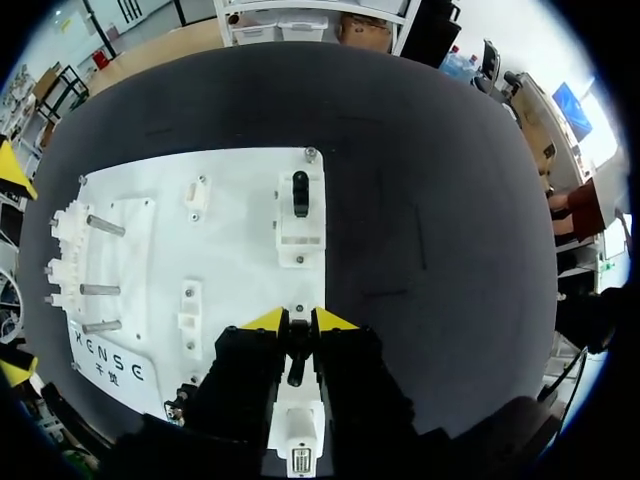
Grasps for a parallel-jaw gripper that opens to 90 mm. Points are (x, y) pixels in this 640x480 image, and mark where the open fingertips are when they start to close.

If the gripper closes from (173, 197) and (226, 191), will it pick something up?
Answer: Yes

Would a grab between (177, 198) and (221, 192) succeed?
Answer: Yes

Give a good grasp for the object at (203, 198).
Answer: [[180, 195], [218, 196]]

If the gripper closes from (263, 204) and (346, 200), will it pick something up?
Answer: Yes

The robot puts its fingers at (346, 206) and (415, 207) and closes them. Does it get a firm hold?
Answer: No

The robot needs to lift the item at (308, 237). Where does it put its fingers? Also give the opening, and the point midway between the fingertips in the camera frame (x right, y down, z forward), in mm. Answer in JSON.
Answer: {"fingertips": [[265, 213], [343, 214]], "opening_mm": 47, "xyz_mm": [-2, -12, 126]}

